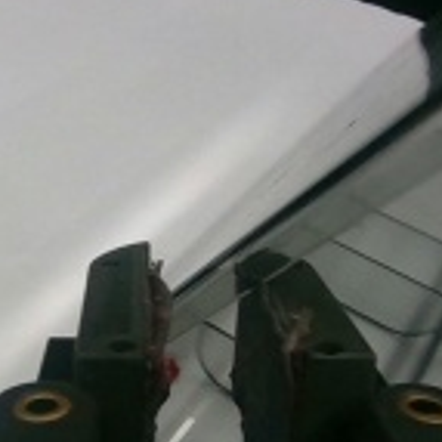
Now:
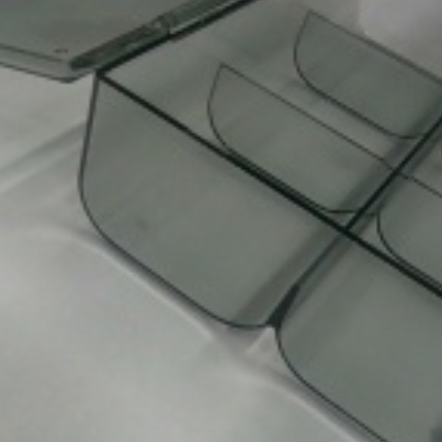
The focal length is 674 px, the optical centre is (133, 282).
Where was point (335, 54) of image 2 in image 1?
[328, 234]
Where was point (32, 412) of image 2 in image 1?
out of view
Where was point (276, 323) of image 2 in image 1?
out of view
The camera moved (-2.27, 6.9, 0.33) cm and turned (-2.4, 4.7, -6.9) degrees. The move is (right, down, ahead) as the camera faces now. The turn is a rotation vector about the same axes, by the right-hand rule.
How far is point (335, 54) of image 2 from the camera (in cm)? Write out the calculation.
In image 1: (328, 234)
Lens distortion: small
Without the rotation = (328, 234) rotated by (2.4, -4.7, 6.9) degrees = (276, 227)
Shift in y = 227 − 54 = 173 px
Pixels from centre = 227 − 282 = -55 px
Depth = (focal length × move down − pixels from centre × move ahead) ÷ shift = (674 × 6.9 − (-55) × 0.33) ÷ 173 = (4650.6 − (-18.15)) ÷ 173 = 4668.75 ÷ 173 = 27.0 cm
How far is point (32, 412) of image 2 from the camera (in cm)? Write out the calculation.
In image 1: out of view, so can't triangulate
Depth ≈ 14.1 cm
